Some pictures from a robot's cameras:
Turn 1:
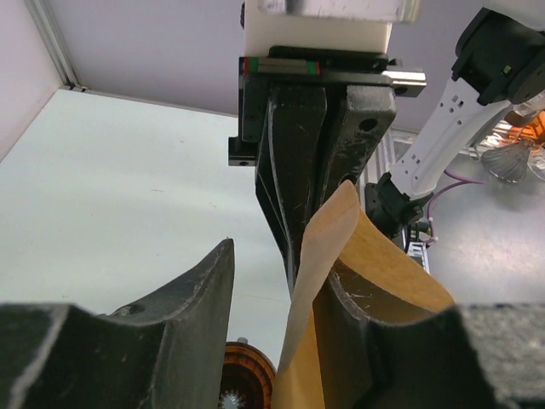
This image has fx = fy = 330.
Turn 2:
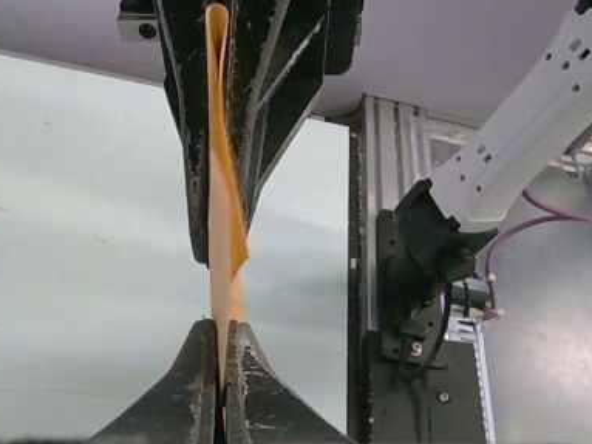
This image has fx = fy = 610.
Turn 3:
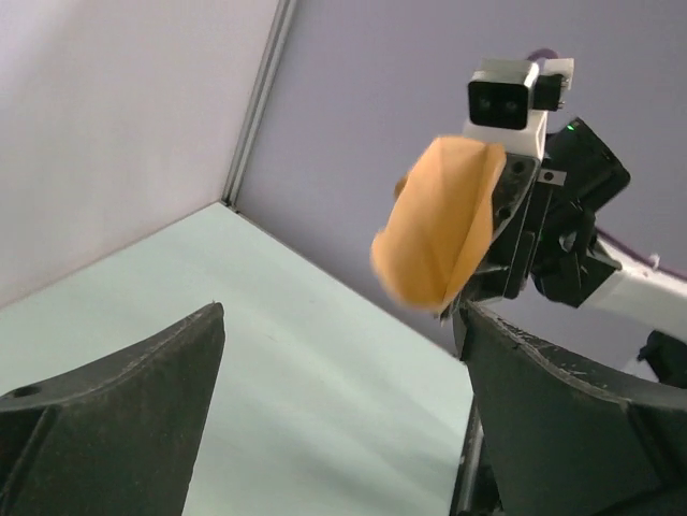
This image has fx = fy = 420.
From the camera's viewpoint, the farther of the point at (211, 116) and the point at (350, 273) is the point at (350, 273).
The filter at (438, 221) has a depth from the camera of 191 mm.
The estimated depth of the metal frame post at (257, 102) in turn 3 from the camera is 890 mm.
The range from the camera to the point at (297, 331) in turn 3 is 786 mm.
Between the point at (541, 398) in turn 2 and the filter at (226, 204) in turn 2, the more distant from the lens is the point at (541, 398) in turn 2.
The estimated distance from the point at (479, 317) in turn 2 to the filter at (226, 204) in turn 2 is 607 mm.
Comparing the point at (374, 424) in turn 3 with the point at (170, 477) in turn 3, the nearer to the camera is the point at (170, 477) in turn 3.
